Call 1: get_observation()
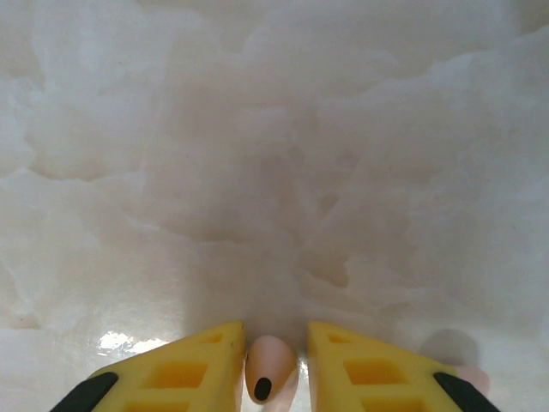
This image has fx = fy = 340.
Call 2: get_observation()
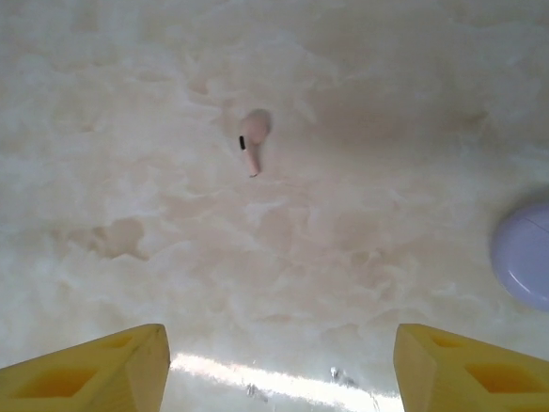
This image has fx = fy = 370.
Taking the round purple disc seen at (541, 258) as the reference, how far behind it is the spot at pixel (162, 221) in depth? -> 7 centimeters
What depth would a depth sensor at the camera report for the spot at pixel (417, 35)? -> 19 centimeters
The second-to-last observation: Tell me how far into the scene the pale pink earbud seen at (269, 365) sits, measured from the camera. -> 8 centimeters
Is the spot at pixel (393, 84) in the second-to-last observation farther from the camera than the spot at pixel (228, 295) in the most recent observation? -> Nope
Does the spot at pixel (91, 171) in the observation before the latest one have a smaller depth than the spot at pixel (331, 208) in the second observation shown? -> Yep
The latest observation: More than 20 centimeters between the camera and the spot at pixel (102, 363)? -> Nope
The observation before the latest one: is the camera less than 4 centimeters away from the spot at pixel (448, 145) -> Nope
